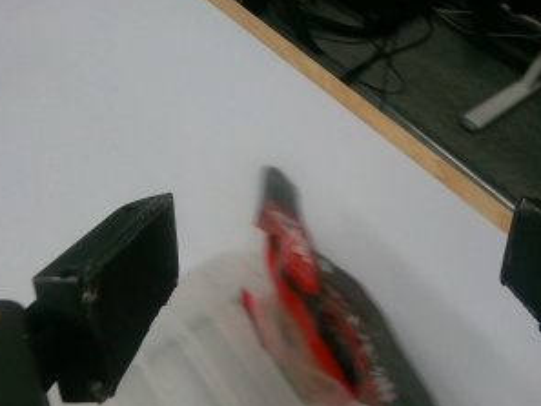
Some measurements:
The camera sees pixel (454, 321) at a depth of twenty-eight centimetres.
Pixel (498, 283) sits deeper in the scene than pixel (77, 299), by twenty-three centimetres.
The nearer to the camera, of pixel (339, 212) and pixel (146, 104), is pixel (339, 212).
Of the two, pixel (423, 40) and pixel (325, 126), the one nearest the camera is pixel (325, 126).
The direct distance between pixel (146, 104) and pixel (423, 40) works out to one hundred fifty-seven centimetres.
